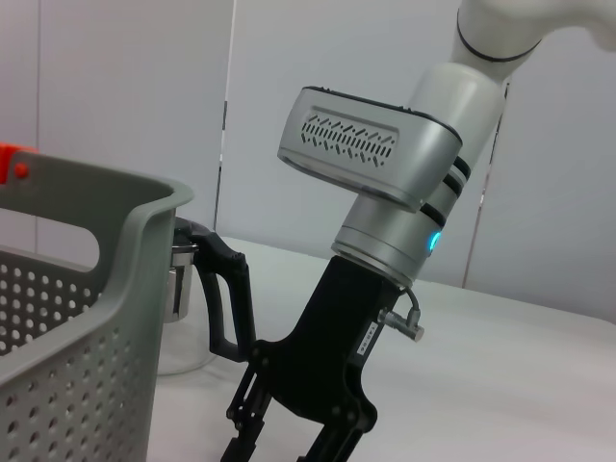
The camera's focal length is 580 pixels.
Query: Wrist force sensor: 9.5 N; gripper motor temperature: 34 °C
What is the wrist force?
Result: The wrist force is 9.5 N.
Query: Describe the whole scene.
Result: A silver and white robot arm with a black gripper reaches down over a white table. A grey perforated basket stands at the left, with something bright orange-red at its far edge. Behind the basket is a shiny container with a black handle, and pale panels form the background.
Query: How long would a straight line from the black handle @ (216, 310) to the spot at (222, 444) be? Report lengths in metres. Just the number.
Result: 0.116
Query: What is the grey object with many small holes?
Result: a plastic basket
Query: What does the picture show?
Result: A robot arm with a black gripper works over a white table beside a grey plastic basket.
